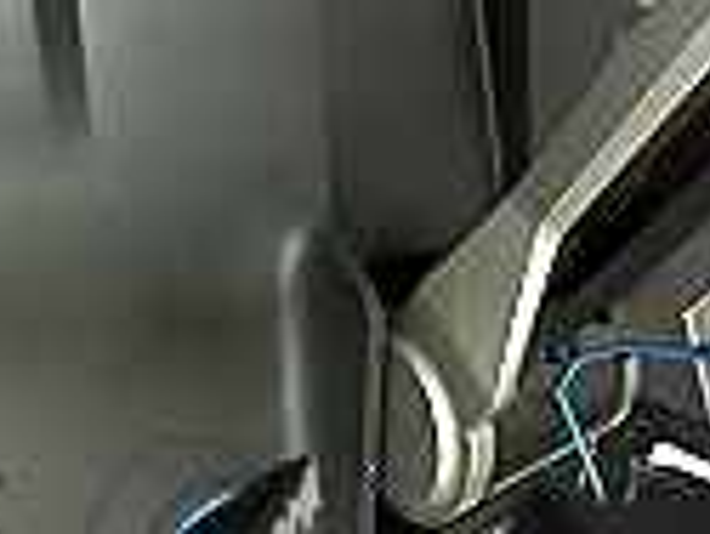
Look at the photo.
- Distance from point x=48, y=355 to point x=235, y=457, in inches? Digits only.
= 4.4
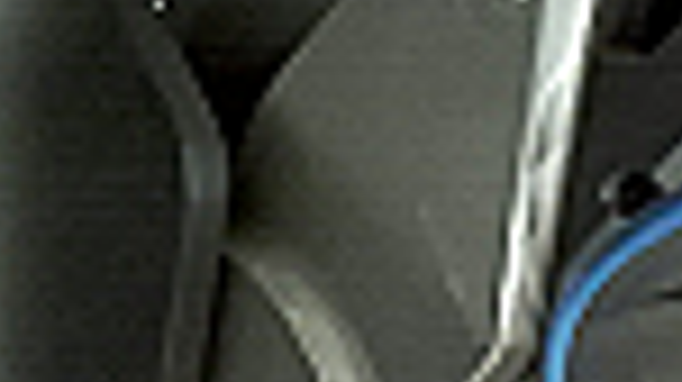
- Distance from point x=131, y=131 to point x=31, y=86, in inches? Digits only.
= 1.0
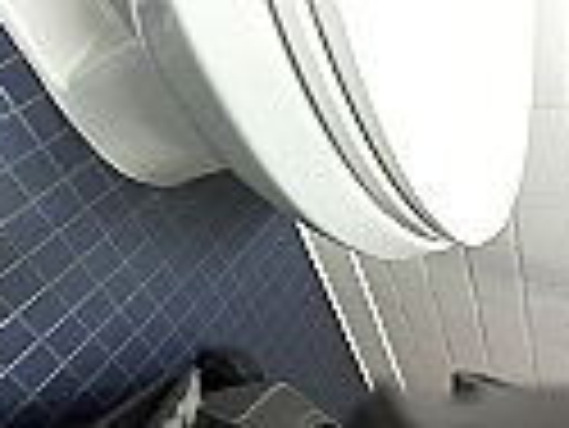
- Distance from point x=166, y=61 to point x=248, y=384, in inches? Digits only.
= 19.0
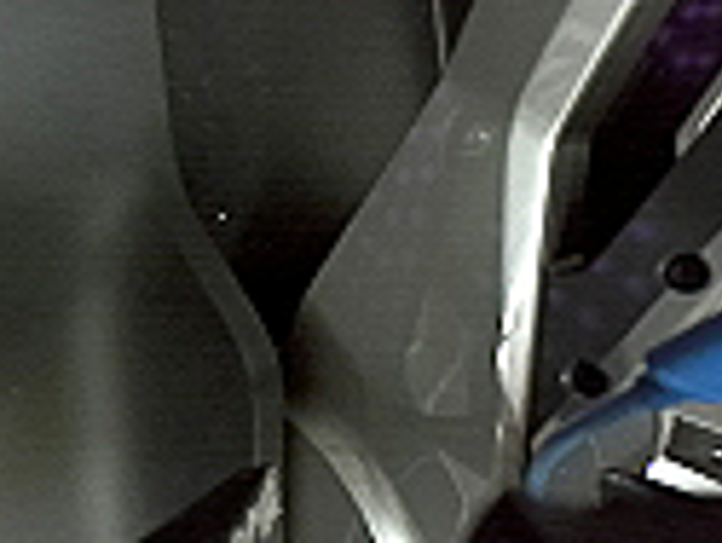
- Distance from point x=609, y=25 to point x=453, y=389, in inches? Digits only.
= 3.3
